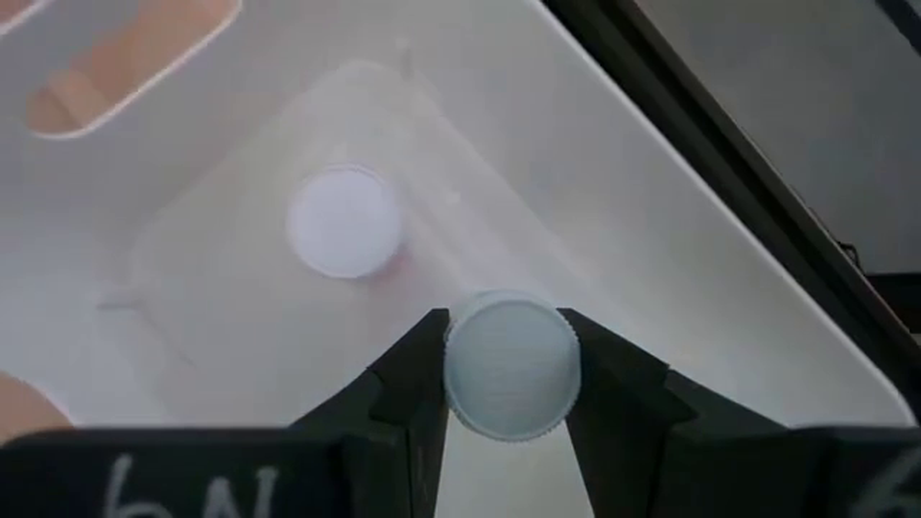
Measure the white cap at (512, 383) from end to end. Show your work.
Physical size ≈ 2.7 cm
Edge pixels: (512, 292), (512, 442)
Size in the image = 442 − 292 = 150 px
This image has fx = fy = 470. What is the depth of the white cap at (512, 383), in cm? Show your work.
Distance = focal length × physical size ÷ size in the image = 470 × 2.7 ÷ 150 = 8.5 cm
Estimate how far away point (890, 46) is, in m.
0.694
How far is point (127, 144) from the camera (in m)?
0.127
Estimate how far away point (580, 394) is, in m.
0.084
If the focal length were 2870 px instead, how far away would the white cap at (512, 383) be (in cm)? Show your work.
Distance = focal length × physical size ÷ size in the image = 2870 × 2.7 ÷ 150 = 51.7 cm
